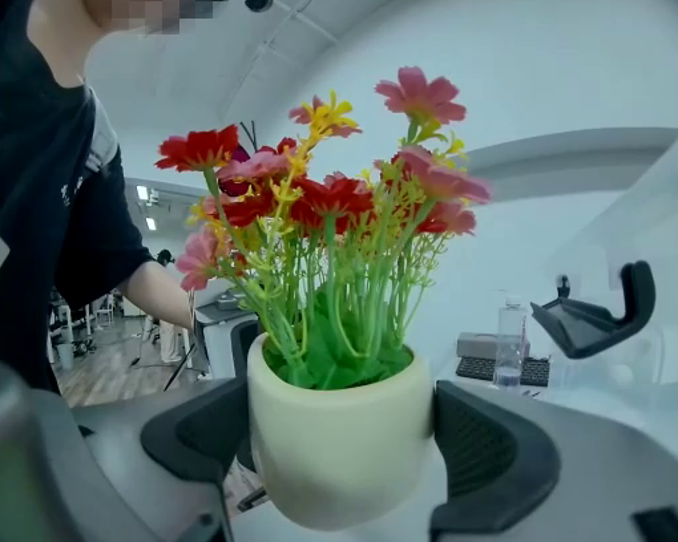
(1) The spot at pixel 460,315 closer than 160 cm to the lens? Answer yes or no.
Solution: yes
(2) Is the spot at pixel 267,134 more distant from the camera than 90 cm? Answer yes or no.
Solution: yes
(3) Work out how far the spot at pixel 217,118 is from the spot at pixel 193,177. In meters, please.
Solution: 0.924 m
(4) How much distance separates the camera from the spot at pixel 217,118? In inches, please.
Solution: 81.6 in
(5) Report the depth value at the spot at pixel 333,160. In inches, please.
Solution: 45.5 in
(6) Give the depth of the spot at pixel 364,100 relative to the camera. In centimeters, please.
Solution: 98.4 cm
